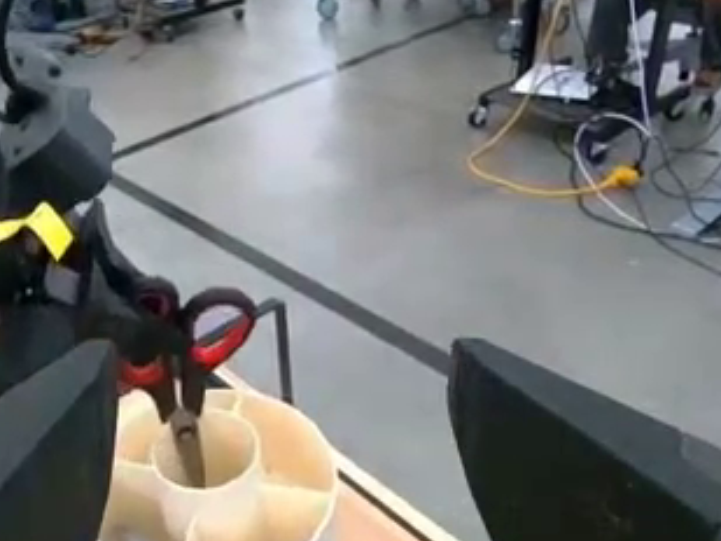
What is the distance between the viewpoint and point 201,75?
13.076 ft

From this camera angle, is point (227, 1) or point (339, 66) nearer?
point (339, 66)

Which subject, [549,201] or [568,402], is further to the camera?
[549,201]

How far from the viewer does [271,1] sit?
511.4 cm

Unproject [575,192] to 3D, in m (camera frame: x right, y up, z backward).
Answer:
(0.741, 0.282, -2.859)

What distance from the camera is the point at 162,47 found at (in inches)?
173.04

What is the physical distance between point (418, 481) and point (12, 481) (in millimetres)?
1757

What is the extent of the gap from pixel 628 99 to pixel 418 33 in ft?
5.539

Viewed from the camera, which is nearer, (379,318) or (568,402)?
(568,402)

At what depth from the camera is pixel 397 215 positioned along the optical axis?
2.738 m

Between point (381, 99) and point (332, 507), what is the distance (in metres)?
3.335

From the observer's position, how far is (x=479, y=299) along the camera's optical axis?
2.331m

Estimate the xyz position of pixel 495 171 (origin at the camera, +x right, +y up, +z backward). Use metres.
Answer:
(0.497, 0.381, -3.013)

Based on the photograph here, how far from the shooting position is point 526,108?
3.324 metres

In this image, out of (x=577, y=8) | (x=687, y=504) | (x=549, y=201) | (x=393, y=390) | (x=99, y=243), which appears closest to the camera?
(x=687, y=504)

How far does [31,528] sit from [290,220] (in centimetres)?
266.7

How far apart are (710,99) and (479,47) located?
1323 mm

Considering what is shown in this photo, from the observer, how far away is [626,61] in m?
3.033

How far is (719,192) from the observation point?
9.315 ft

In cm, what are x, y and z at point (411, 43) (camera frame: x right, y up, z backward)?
(26.9, 126.9, -429.4)

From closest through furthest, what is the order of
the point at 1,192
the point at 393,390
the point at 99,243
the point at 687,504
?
the point at 687,504 < the point at 1,192 < the point at 99,243 < the point at 393,390

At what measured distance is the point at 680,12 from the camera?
2.973 meters

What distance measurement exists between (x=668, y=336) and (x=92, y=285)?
208.6 centimetres
